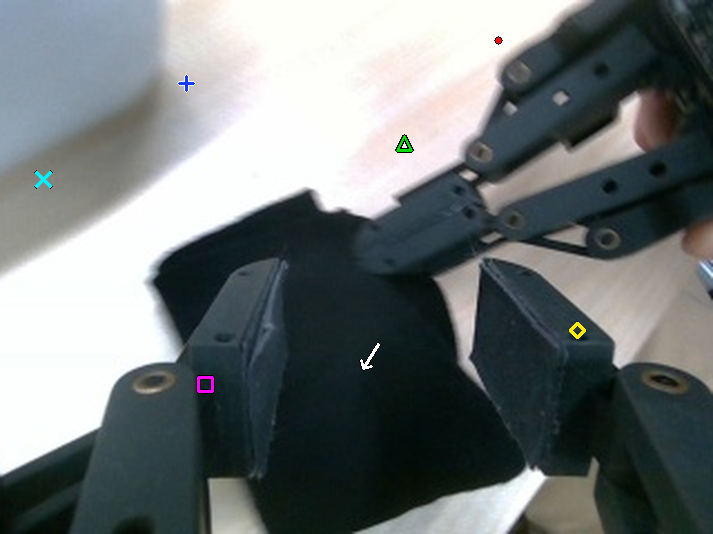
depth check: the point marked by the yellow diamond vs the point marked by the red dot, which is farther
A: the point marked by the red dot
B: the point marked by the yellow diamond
A
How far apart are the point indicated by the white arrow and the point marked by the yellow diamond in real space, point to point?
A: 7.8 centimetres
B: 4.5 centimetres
A
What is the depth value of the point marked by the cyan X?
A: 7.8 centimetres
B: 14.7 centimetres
B
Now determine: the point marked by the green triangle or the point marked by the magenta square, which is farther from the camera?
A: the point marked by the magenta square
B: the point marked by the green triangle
B
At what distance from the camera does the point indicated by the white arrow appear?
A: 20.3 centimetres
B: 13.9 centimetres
B
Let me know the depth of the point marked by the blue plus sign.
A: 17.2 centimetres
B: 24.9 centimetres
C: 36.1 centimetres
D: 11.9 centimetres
A
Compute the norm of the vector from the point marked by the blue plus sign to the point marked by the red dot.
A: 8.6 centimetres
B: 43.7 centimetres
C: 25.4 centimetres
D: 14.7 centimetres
D
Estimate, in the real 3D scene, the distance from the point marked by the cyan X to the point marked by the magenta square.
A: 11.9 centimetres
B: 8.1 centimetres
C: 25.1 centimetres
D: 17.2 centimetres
A
